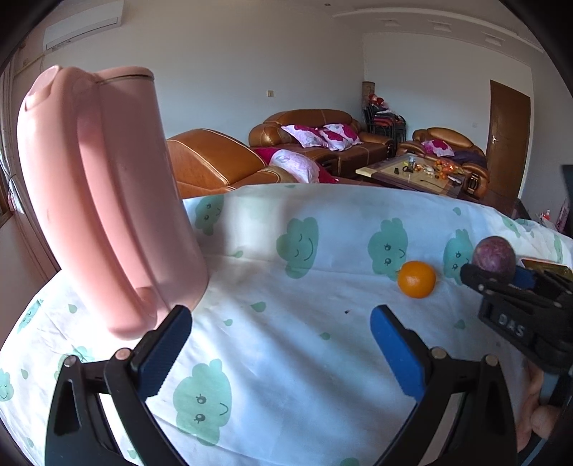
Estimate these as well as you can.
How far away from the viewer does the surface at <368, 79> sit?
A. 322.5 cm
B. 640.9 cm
A
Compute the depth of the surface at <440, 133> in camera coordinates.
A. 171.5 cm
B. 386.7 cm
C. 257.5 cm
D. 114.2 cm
C
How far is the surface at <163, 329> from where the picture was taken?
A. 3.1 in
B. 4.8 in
A
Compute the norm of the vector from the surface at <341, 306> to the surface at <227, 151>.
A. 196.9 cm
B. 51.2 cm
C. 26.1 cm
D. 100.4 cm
D
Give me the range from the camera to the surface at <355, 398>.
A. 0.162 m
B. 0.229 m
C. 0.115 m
C
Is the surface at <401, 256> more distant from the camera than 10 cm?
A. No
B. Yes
B
